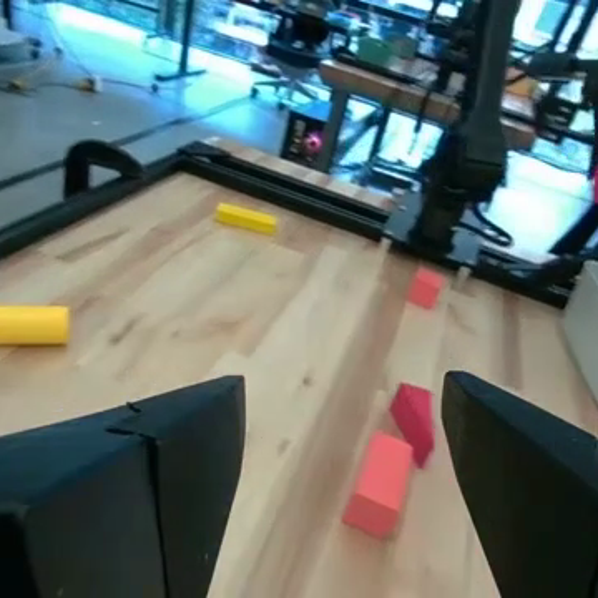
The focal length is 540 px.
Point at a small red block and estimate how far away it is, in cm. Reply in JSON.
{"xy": [412, 404], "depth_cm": 43.0}
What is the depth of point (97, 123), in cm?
313.5
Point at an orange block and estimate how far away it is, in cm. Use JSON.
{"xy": [379, 495], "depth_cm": 34.2}
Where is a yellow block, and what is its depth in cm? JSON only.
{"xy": [14, 324], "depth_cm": 39.8}
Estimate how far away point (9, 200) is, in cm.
220.9
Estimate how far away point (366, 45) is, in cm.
208.8
